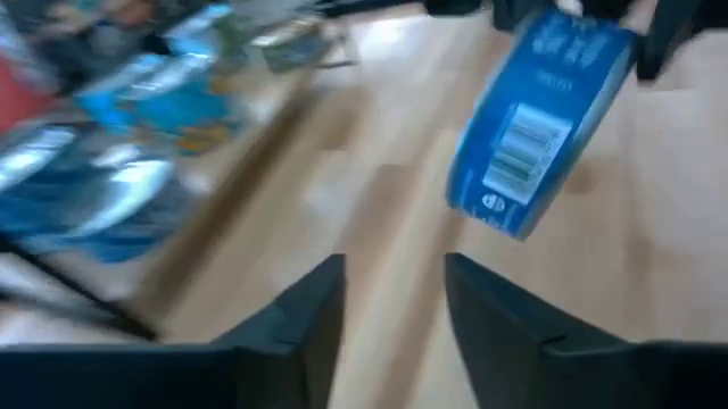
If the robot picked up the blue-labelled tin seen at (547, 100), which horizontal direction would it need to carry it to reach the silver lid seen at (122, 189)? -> Left
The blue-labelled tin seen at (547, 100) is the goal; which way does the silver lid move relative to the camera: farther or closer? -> Closer
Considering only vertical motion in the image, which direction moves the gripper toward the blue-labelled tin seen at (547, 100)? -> Up
